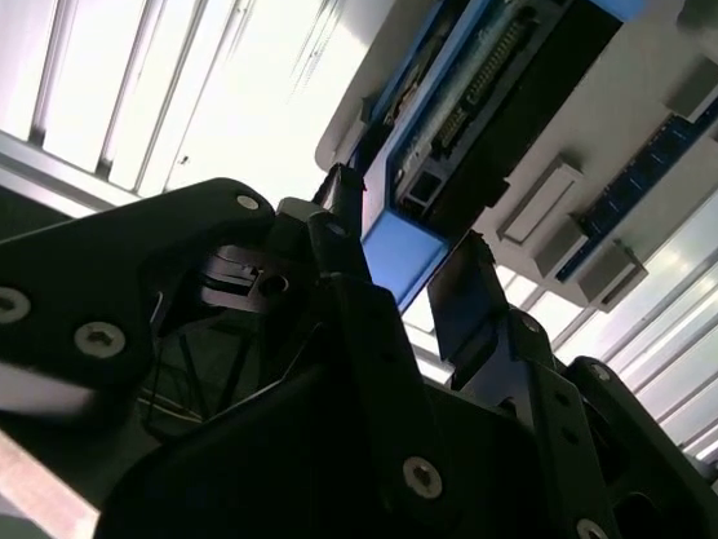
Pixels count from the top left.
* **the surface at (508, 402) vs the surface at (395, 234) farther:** surface at (395, 234)
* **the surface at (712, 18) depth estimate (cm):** 12
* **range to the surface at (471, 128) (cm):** 13
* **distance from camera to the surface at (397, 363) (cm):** 8
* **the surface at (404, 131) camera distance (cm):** 16
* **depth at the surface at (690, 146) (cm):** 25
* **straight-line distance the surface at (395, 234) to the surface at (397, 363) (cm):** 7
